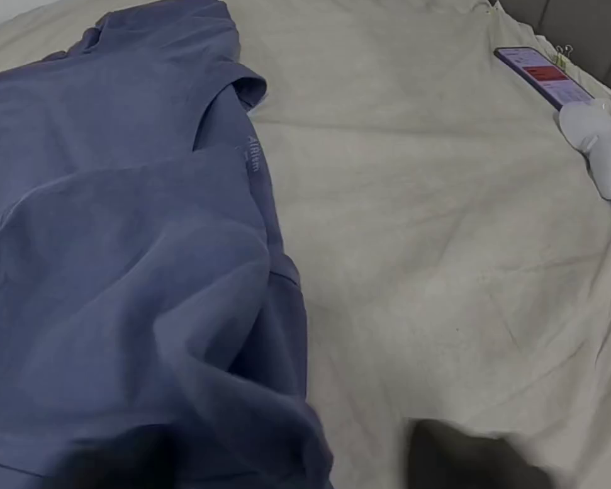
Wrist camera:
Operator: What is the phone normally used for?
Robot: It is used for calls, messages and apps.
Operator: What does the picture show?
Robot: A blue garment lies on a pale, wrinkled sheet, with a phone and a white object near the right edge and blurry dark shapes at the bottom.
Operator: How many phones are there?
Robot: One phone
Operator: What is the true 3D distance from the shirt at 17,240 to the spot at pixel 427,200? A rough figure will do. Tell me briefly.
Robot: About 11 inches.
Operator: Which is nearest the camera out of the spot at pixel 380,437 and the spot at pixel 244,53? Answer in a sentence.
Robot: The spot at pixel 380,437 is closer.
